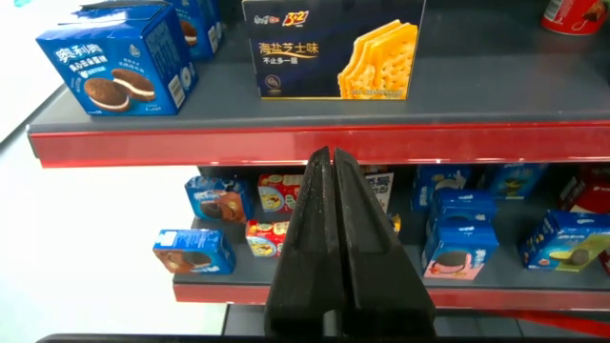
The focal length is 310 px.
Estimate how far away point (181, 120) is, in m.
0.23
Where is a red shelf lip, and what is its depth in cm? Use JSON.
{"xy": [540, 141], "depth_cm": 23.5}
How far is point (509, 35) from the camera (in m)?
0.40
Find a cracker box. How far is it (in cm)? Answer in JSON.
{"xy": [334, 46], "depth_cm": 22.5}
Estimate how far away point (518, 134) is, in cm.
23.1
